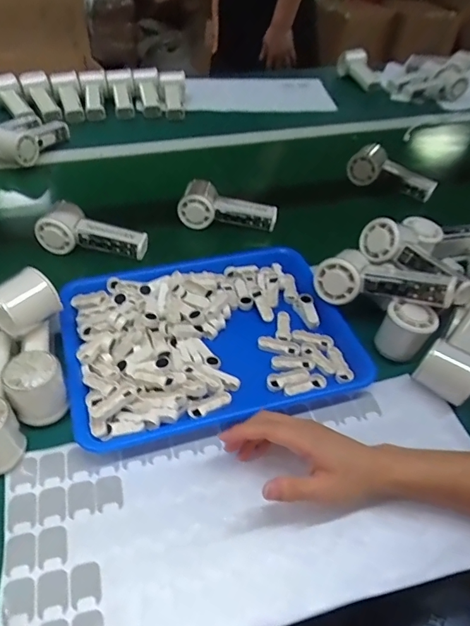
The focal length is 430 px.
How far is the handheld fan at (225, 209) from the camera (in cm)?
68.4
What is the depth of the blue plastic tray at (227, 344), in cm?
52.9
